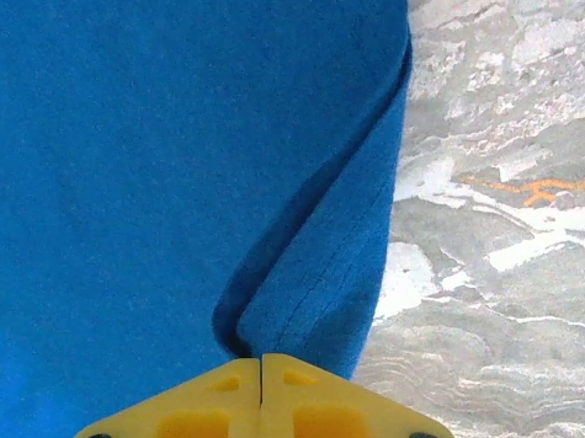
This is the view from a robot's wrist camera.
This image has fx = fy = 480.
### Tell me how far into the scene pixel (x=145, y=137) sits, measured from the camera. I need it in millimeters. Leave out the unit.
149

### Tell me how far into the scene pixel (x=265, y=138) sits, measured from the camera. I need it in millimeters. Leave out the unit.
143

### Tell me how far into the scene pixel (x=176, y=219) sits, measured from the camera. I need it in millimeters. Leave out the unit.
158

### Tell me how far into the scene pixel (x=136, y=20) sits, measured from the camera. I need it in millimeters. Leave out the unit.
137

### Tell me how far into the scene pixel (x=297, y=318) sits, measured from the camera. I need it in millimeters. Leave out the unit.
140

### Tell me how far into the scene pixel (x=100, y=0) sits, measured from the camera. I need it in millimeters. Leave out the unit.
136

